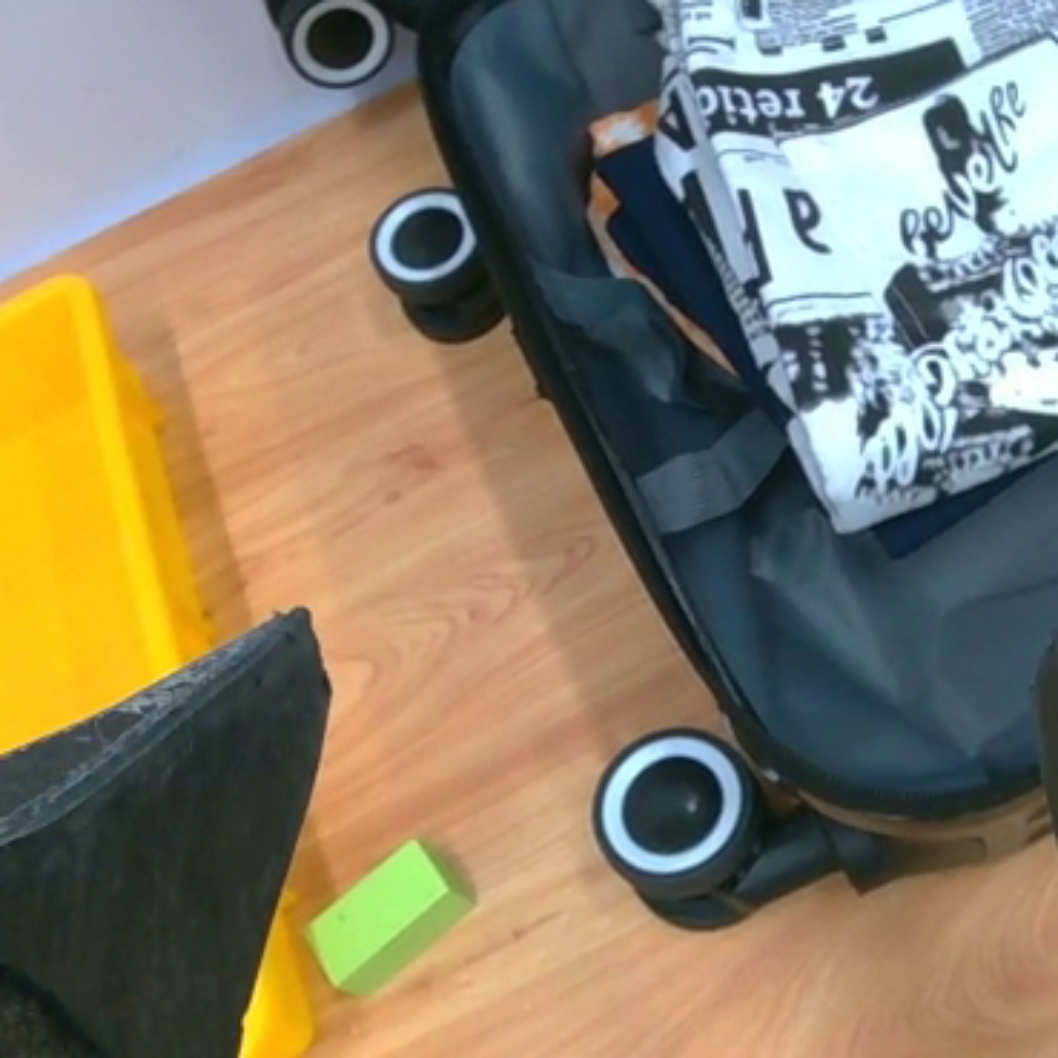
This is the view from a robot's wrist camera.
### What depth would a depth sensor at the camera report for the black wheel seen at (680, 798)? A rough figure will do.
39 cm

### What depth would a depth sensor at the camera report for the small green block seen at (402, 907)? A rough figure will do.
42 cm

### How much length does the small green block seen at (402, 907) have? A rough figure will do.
5 cm

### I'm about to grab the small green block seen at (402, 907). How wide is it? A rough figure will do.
3 cm

